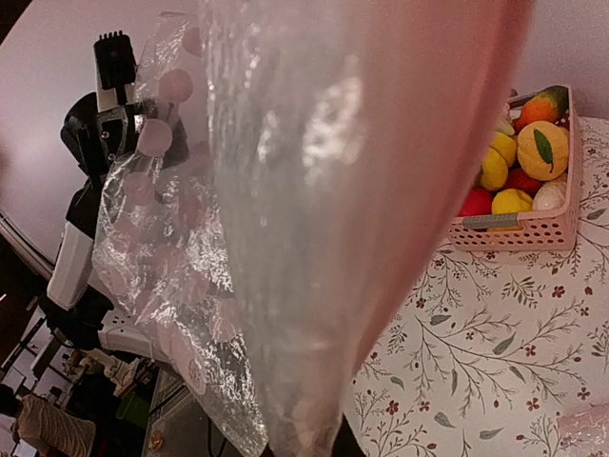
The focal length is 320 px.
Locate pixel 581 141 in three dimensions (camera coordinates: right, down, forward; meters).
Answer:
(0.455, -0.141, 0.388)

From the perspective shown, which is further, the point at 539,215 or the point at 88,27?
the point at 88,27

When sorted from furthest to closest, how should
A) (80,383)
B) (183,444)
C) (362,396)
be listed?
(80,383)
(183,444)
(362,396)

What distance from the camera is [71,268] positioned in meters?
0.382

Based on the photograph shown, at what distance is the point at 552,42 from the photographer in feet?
1.250

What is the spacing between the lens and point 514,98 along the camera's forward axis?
17.36 inches

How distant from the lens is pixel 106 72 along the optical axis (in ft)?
0.775

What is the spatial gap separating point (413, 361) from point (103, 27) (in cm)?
79.8

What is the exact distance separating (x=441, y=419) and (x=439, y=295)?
188 millimetres

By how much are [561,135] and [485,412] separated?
0.337 m

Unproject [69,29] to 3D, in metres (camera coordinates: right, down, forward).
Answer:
(-0.489, -0.408, 0.461)

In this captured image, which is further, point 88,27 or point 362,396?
point 88,27

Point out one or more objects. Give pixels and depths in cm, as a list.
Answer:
- food (520, 168): 37.5 cm
- basket (533, 233): 33.3 cm

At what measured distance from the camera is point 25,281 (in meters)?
0.625

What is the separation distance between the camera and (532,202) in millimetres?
349

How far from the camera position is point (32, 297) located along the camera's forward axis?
0.644 m

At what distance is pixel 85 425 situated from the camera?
6.122 feet

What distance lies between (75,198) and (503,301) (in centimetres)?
55.6
